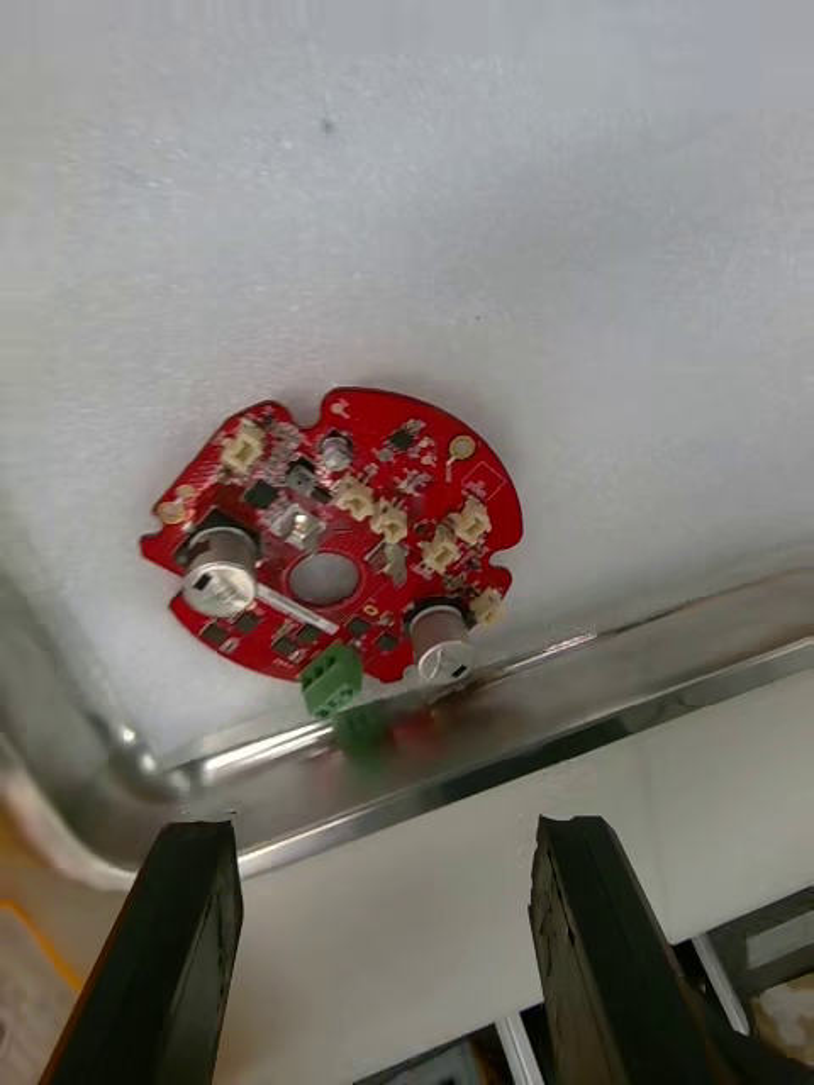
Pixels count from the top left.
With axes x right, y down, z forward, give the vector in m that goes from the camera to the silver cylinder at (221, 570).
(-0.037, 0.010, 0.145)

